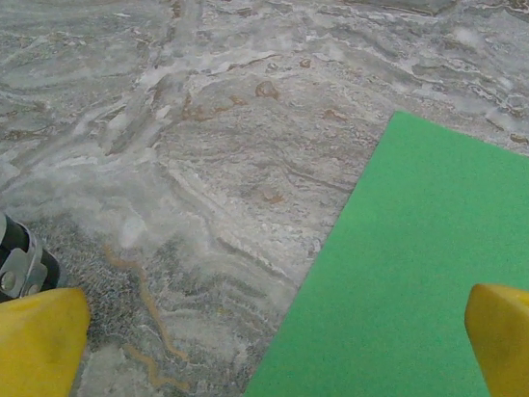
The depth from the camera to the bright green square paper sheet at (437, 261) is 0.158 metres.
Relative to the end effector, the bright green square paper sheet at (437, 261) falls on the right.
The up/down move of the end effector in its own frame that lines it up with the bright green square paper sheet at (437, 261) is 0.033 metres down.
